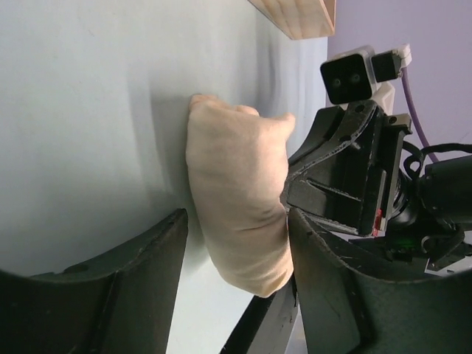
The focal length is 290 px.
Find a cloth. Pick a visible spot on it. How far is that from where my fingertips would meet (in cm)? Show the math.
Where the fingertips would meet: at (234, 213), depth ≈ 14.9 cm
Cloth: at (237, 150), depth ≈ 12.9 cm
Ahead = object depth − fingertip depth = 12.9 − 14.9 = -2.0 cm
Right of the fingertips ≈ 0.1 cm
Down from the fingertips ≈ -3.0 cm
Total distance = √(ahead² + right² + down²) = √((-2.0)² + 0.1² + (-3.0)²) = 3.6 cm
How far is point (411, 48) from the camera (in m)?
0.645
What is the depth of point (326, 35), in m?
0.329
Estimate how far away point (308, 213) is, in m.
0.186
